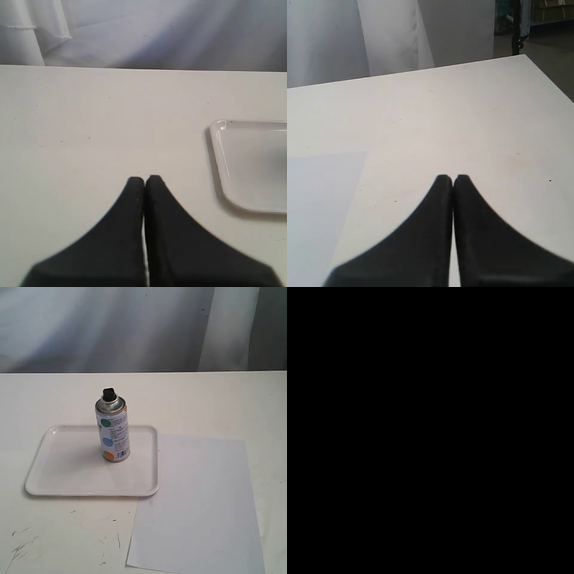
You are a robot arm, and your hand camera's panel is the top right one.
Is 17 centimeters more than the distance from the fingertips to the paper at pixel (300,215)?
no
